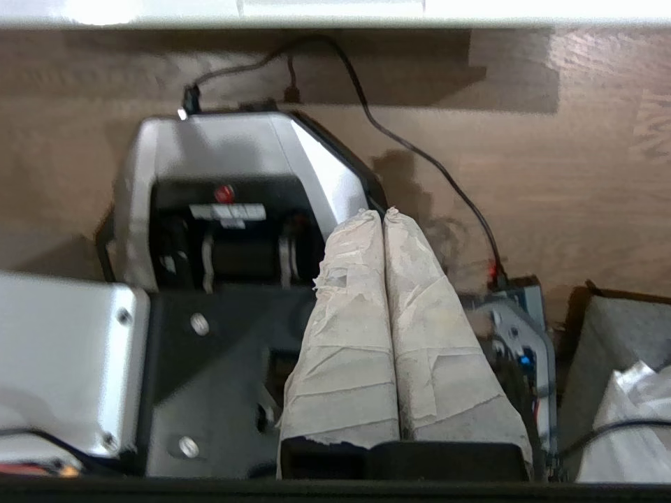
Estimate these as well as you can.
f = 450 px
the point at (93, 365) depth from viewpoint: 35.4 cm
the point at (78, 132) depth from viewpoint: 100.2 cm
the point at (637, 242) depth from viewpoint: 85.5 cm
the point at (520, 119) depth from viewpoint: 78.5 cm
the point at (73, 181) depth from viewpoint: 106.2 cm
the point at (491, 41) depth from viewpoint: 73.9 cm
